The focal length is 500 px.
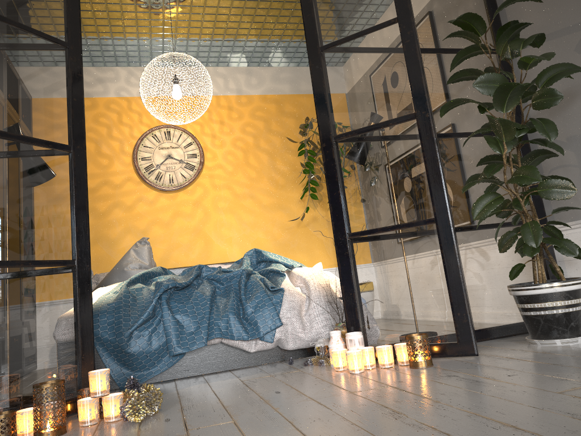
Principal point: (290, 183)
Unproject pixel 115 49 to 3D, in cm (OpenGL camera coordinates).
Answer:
(-175, 135, -502)

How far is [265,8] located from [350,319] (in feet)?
10.2

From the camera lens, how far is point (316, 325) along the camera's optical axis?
2.93 meters

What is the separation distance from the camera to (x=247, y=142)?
5.57 m

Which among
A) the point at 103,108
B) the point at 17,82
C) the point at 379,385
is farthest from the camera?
the point at 103,108

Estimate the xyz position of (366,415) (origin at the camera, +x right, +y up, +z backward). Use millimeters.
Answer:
(239, -730, -1583)

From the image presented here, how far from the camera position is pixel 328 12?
2.96 m

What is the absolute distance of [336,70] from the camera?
9.47ft

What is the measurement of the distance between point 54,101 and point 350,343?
1.86m

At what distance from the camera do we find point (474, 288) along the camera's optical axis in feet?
9.49

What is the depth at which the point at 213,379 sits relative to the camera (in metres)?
2.69

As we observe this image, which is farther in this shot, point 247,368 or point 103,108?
point 103,108

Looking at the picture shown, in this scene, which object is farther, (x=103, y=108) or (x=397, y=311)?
(x=103, y=108)

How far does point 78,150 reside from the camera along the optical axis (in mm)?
2471

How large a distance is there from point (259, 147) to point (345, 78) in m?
2.83

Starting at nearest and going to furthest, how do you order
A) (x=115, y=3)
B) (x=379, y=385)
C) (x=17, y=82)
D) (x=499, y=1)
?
(x=379, y=385) → (x=17, y=82) → (x=499, y=1) → (x=115, y=3)

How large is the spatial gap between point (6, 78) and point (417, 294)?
2.17 metres

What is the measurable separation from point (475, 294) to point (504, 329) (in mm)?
249

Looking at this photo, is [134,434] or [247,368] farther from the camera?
[247,368]

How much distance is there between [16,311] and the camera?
6.73ft

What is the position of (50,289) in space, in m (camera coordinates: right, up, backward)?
(-1.05, -0.46, -2.20)

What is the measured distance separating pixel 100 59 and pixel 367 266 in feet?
12.7

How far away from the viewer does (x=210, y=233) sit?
523 centimetres
